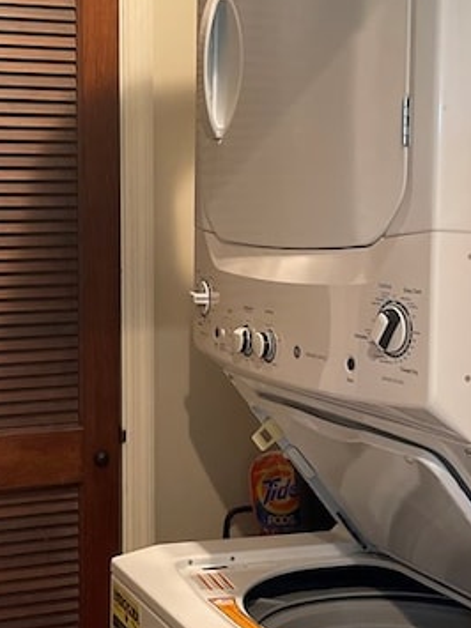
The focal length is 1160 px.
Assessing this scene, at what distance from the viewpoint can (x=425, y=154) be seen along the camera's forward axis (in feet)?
3.96

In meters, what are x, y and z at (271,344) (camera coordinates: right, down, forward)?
(0.05, 0.04, 1.50)

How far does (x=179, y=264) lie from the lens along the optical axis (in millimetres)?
2370

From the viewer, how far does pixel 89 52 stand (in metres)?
2.23

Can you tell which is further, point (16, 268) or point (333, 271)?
point (16, 268)

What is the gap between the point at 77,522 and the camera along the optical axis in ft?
7.65

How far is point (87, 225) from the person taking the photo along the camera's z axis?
7.42 feet

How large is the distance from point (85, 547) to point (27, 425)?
28 cm

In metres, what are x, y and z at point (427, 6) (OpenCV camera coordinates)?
(0.20, -0.32, 1.20)

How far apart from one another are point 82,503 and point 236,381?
29.7 inches

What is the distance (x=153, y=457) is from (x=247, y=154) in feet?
3.18

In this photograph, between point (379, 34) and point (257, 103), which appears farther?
point (257, 103)

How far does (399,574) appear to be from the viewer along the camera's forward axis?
1.79 meters

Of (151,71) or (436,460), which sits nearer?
(436,460)

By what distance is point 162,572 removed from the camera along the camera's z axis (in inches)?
67.7

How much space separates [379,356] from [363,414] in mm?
130

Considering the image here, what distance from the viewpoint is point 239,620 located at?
5.10ft

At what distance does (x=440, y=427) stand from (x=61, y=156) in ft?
3.99

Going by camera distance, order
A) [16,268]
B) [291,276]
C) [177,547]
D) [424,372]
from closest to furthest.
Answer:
[424,372], [291,276], [177,547], [16,268]

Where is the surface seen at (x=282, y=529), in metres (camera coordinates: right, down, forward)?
(0.09, 0.42, 2.28)

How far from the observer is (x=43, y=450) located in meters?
2.27

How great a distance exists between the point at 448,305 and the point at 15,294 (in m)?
1.21

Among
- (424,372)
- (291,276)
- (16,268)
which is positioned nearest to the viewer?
(424,372)
